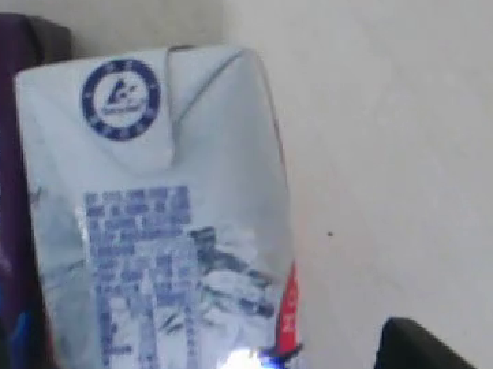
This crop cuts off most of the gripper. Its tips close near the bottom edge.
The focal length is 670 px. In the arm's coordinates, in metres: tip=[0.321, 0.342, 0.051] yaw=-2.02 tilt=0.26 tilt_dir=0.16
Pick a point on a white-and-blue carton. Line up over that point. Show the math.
White-and-blue carton: at (164, 298)
Where the gripper would land: (194, 357)
Gap right in the picture ≈ -0.007 m
Gap up in the picture ≈ 0.011 m
Picture right, in the arm's axes = (cos(yaw), sin(yaw)) = (cos(-2.02), sin(-2.02)) = (-0.434, -0.901)
Picture up, in the arm's axes = (-sin(yaw), cos(yaw)) = (0.901, -0.434)
Move = gap right * picture right + gap up * picture up = -0.007 * (-0.434, -0.901) + 0.011 * (0.901, -0.434) = (0.013, 0.002) m
Goal = tip + move = (0.321, 0.342) + (0.013, 0.002) = (0.334, 0.344) m
Distance to move = sqrt(0.013^2 + 0.002^2) = 0.013 m
Lined up already (within 0.02 m)? 0.013 < 0.02, so yes
